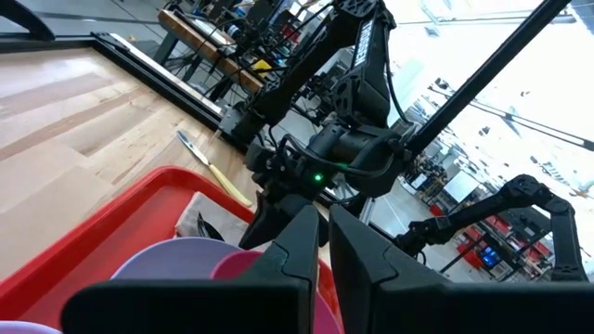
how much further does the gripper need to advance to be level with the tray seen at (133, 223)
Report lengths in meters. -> 0.203 m
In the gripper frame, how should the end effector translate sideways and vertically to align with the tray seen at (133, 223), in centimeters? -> Left: 20.0 cm and down: 11.9 cm
